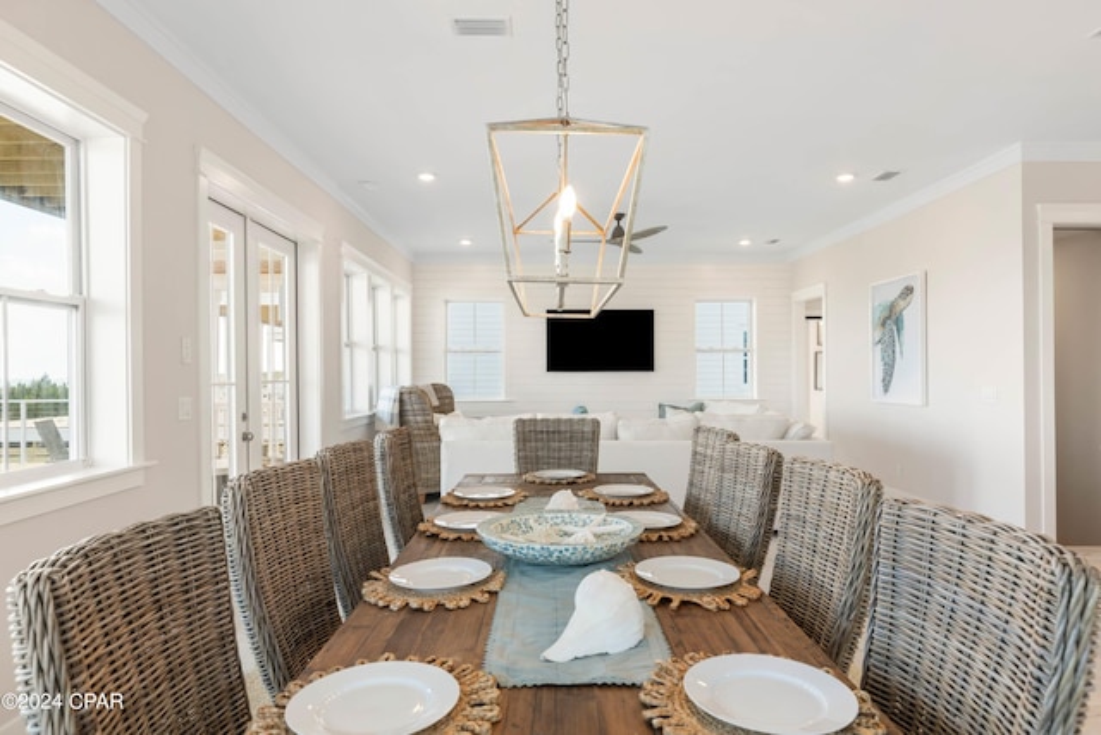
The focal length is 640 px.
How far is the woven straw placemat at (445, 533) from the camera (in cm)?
189.6
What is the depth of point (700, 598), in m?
1.356
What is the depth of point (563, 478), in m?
2.764
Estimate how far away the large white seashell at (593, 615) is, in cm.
110.7
